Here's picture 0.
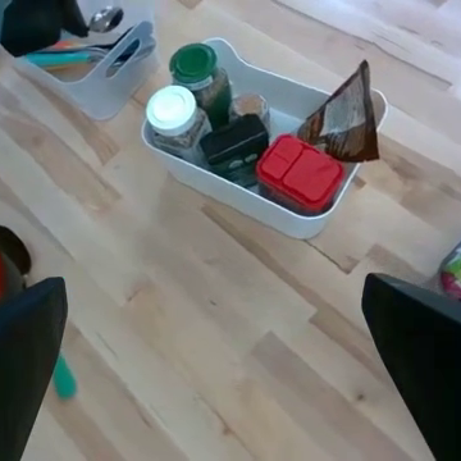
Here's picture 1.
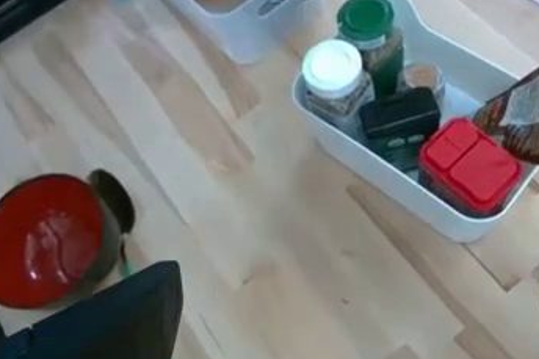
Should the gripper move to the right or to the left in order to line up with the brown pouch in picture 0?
right
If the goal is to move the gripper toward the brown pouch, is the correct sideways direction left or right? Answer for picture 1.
right
